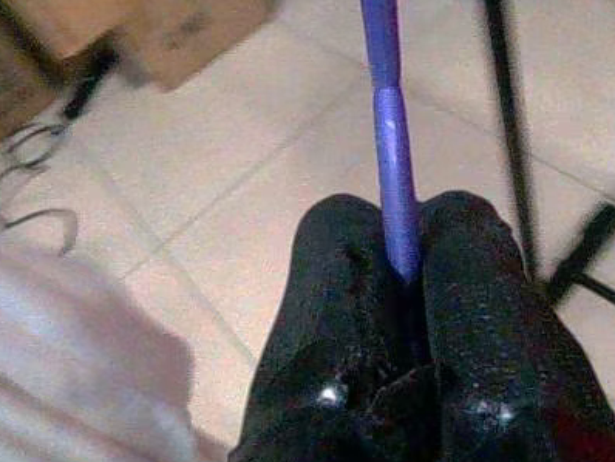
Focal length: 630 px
Q1. How far is the surface at (159,258) from me, looking through this camera in m?
A1. 1.142m

Q2. How far is the surface at (175,235) from me, looking through this camera in m?
A2. 1.162m

Q3. How far is the surface at (498,223) from me, looking through this camera in m?
A3. 0.084m

Q4. How far is the surface at (529,229) from me, looking through this camera in m?
A4. 0.699m

Q5. How far is the surface at (438,332) from me, looking through this camera in m?
A5. 0.066m

Q6. How far is the surface at (209,281) from me, looking through this camera in m?
A6. 1.072m

Q7. Estimate the camera's range to the surface at (139,260). [m]
A7. 1.157m

Q8. Not the pixel distance, the real one: how far is the surface at (438,332) from the surface at (159,258) in m?
A8. 1.110m

